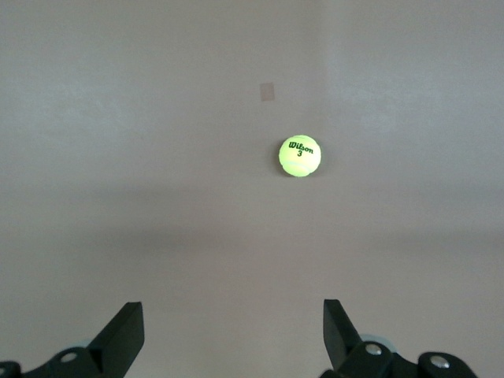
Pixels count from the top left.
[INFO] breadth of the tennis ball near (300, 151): 6.6 cm
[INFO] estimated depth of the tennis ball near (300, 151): 48.1 cm
